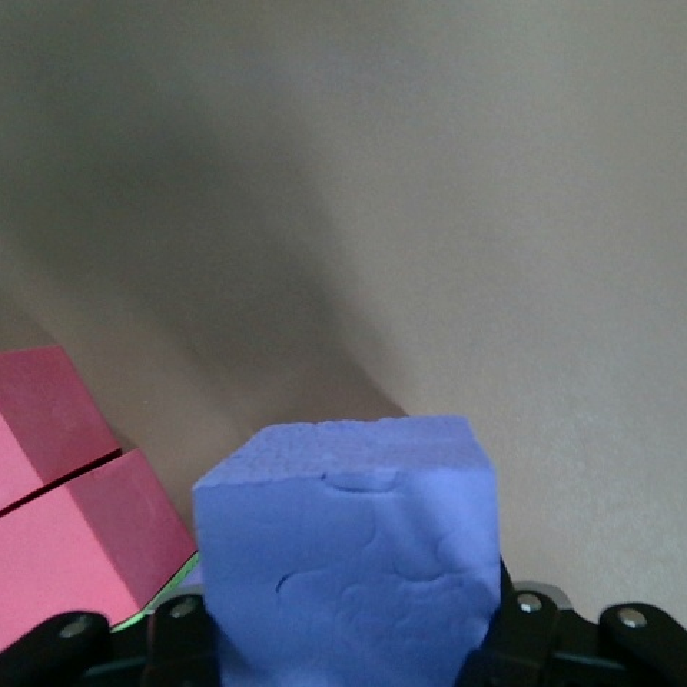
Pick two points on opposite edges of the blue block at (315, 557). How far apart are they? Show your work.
Real size ≈ 5.7 cm
Opposite edges: (204, 563), (498, 548)
Size in pixels = √((498 - 204)² + (563 - 548)²) = 294 px
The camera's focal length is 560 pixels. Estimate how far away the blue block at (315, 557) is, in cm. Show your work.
Distance from the camera = focal length · real size / size in pixels = 560 · 5.7 / 294 = 10.9 cm
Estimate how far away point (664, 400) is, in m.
0.272
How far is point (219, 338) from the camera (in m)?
0.273
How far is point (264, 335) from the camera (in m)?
0.273
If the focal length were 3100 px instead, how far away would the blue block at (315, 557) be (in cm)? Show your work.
Distance from the camera = focal length · real size / size in pixels = 3100 · 5.7 / 294 = 60.1 cm
